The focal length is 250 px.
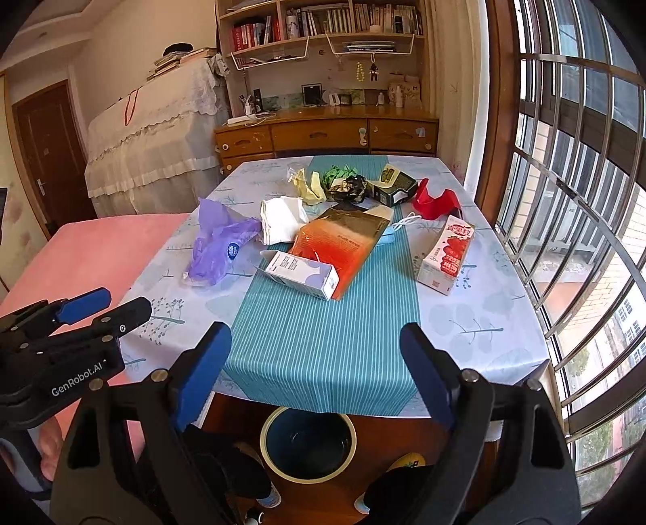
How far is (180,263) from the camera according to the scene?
426 millimetres

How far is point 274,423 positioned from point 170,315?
0.477 meters

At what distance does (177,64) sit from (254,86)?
2.019 feet

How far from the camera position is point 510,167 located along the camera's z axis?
2.517 feet

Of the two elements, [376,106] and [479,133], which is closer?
[479,133]

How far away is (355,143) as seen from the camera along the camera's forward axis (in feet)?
3.872

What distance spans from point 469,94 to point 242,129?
1.148 m

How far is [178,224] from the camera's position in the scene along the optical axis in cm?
84.2

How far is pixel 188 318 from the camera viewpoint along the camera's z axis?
0.325 m

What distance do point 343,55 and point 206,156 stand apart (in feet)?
3.435

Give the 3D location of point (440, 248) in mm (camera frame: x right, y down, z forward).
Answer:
(181, -8, 324)

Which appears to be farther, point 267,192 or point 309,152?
point 309,152

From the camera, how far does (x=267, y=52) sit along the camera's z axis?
1.172 meters

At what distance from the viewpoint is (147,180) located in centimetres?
142.6

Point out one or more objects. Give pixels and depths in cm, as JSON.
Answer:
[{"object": "bin", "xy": [309, 442], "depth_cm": 70.0}, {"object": "striped runner", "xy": [323, 347], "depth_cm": 27.8}]

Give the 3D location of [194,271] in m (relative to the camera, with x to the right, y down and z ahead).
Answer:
(-0.178, 0.027, 0.338)

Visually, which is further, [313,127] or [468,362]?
[313,127]

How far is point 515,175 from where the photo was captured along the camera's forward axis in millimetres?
774
